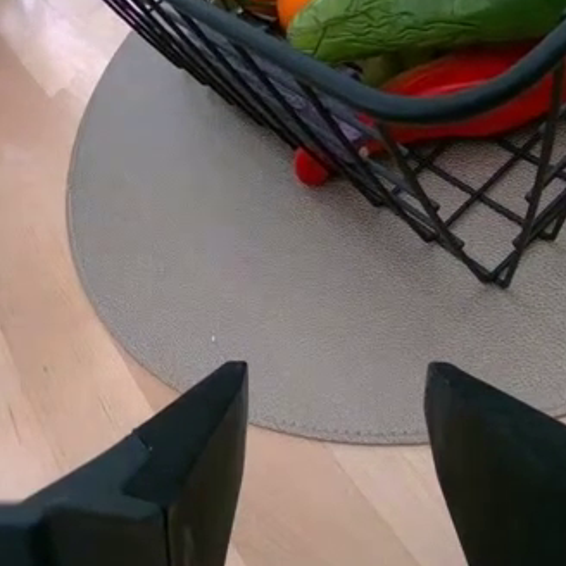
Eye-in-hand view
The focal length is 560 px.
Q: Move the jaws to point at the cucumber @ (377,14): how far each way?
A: That's 2.4 cm right and 8.0 cm up.
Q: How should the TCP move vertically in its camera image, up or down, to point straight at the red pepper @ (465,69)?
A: Up, toward the red pepper @ (465,69).
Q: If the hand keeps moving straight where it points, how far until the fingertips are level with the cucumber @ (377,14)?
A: 14.6 cm forward.
